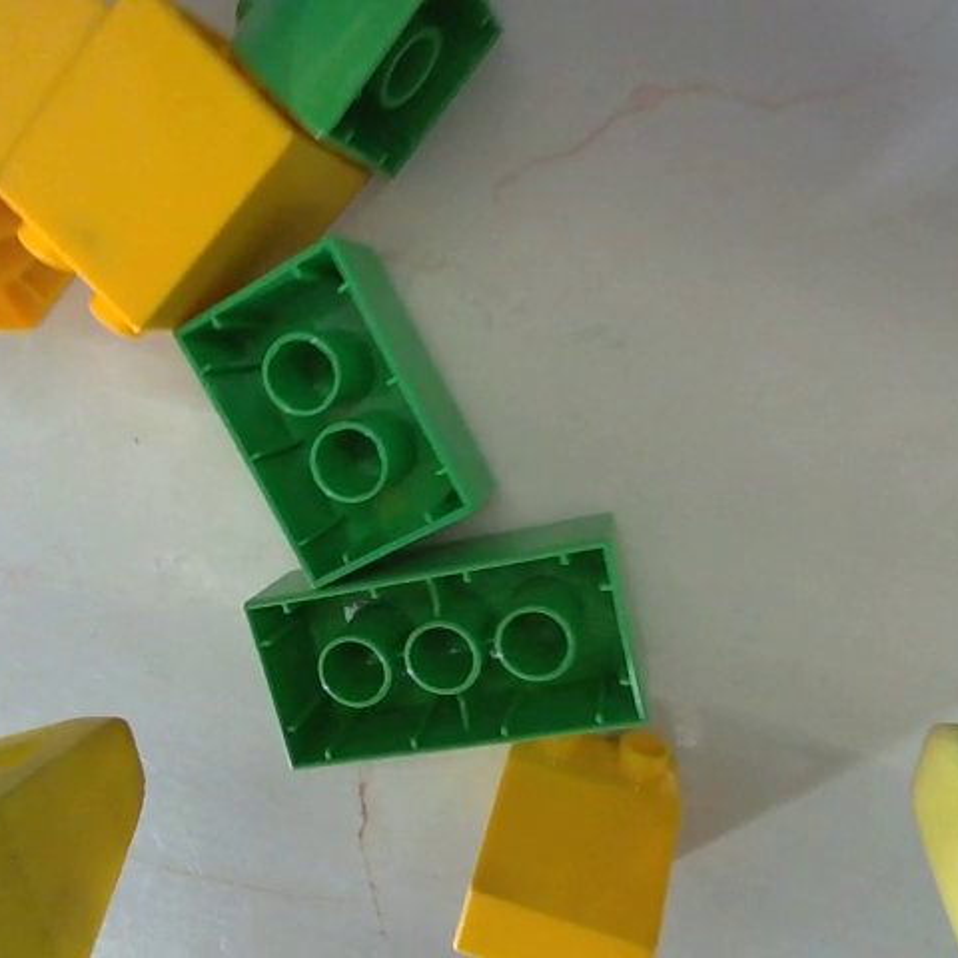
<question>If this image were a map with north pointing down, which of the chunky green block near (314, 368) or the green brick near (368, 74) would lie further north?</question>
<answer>the chunky green block</answer>
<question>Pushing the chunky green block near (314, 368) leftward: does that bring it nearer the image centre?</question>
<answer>no</answer>
